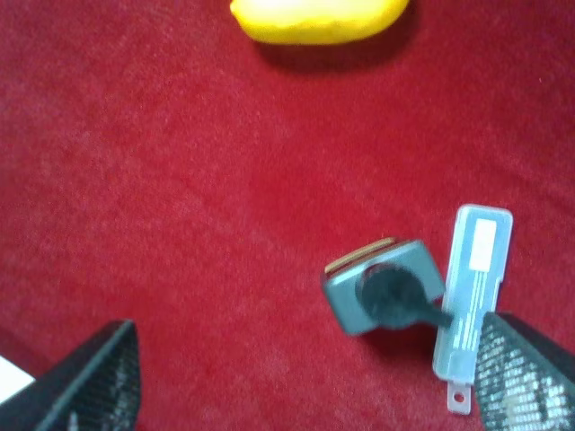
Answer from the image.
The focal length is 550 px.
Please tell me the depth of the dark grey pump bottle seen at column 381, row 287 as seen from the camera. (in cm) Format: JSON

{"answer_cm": 26.8}

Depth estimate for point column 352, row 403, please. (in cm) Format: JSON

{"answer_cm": 40.5}

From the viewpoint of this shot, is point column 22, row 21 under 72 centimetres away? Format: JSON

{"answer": true}

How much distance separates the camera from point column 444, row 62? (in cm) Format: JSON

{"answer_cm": 40.1}

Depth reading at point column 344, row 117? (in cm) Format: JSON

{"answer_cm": 40.4}

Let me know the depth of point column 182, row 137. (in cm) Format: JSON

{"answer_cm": 40.8}

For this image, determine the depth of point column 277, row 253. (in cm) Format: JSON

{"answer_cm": 40.6}

